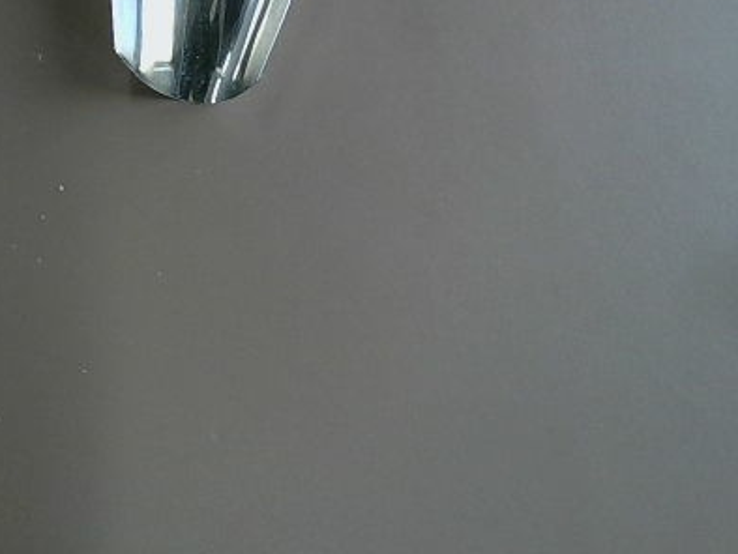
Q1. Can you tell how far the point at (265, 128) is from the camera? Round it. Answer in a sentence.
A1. In this image, the depth of the point at (265, 128) is roughly 16 in.

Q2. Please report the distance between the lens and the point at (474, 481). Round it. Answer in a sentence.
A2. The point at (474, 481) sits 16 in from the camera.

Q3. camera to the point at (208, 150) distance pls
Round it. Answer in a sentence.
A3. From the viewpoint of this photo, the point at (208, 150) is 16 in away.

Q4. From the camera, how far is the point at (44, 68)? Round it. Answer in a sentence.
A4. From the lens, the point at (44, 68) is about 15 in away.

